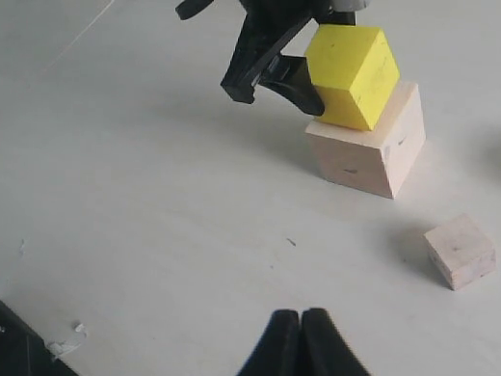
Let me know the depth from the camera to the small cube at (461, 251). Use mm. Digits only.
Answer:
378
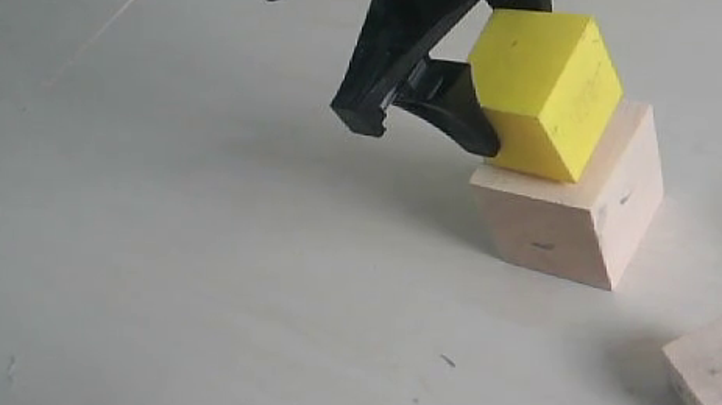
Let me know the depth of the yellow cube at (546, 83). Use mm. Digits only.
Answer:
382
